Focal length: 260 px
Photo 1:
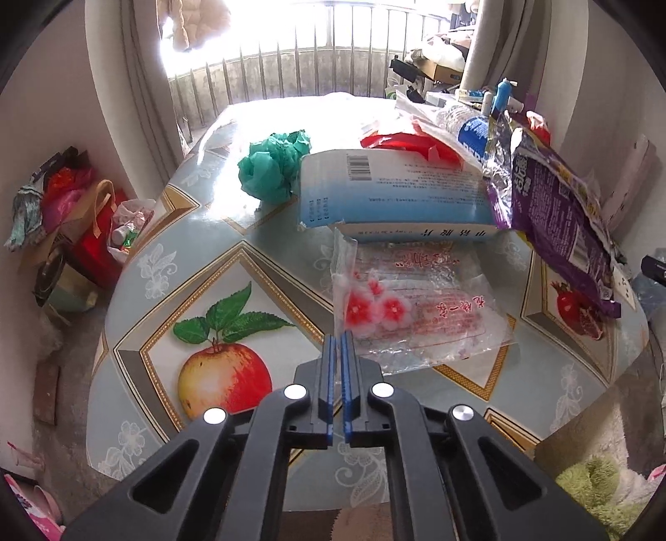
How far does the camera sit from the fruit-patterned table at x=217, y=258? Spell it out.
seven inches
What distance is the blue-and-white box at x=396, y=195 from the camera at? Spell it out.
seven inches
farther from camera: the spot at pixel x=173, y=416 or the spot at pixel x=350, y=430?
the spot at pixel x=173, y=416
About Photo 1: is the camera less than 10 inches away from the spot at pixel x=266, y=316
yes
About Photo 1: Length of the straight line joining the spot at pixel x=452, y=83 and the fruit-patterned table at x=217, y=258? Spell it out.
sixty-seven inches
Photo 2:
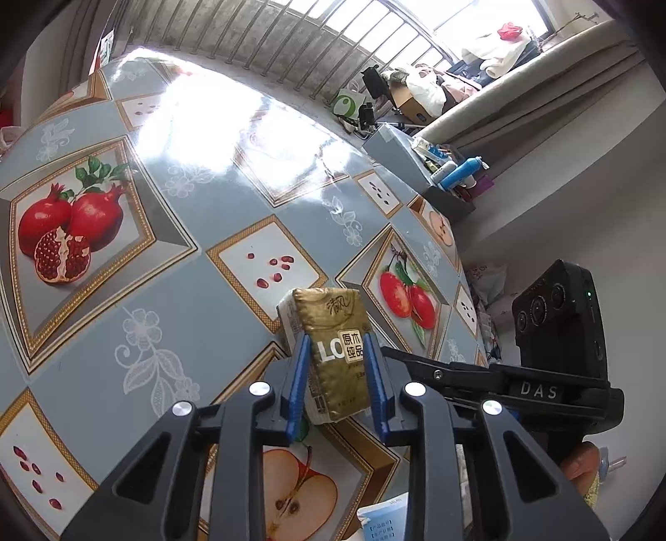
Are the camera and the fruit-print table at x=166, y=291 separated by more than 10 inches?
no
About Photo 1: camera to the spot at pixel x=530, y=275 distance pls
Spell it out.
seven inches
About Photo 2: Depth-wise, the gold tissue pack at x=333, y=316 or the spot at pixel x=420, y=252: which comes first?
the gold tissue pack at x=333, y=316
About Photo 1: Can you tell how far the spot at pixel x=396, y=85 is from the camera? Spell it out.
sixty-three inches
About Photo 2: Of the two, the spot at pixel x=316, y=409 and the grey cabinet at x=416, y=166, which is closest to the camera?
the spot at pixel x=316, y=409
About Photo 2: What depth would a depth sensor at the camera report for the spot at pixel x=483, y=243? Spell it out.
forty-six inches
